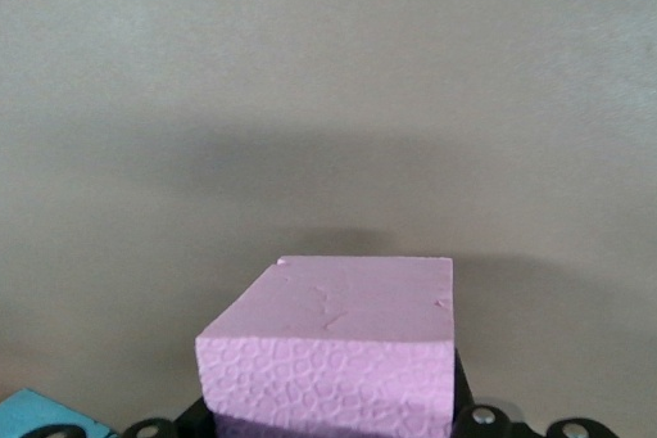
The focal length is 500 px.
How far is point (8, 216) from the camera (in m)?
0.272
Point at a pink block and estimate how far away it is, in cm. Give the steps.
Position in the image: (325, 366)
Opposite edges: (200, 375), (453, 375)
Apparent size = 453 - 200 = 253 px
Actual size ≈ 5.9 cm
Distance = focal length · actual size / apparent size = 500 · 5.9 / 253 = 11.7 cm
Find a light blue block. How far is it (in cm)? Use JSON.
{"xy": [23, 411], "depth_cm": 27.4}
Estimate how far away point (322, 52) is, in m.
0.225
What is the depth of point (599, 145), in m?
0.209
